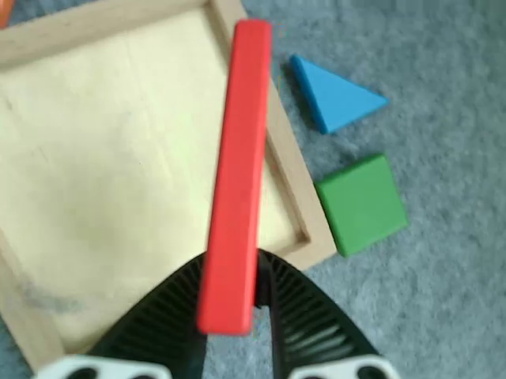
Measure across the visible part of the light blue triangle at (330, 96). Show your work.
Physical span ≈ 2.3 cm
Edge pixels: (316, 127), (340, 76)
Apparent span = √((340 − 316)² + (127 − 76)²) = 56 px
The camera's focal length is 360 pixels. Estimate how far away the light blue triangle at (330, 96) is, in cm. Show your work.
Distance from the camera = focal length × physical span ÷ apparent span = 360 × 2.3 ÷ 56 = 14.8 cm
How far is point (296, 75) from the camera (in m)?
0.150
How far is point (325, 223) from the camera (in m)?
0.154
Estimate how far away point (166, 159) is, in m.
0.140
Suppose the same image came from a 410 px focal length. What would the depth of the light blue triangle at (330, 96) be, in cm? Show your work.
Distance from the camera = focal length × physical span ÷ apparent span = 410 × 2.3 ÷ 56 = 16.8 cm
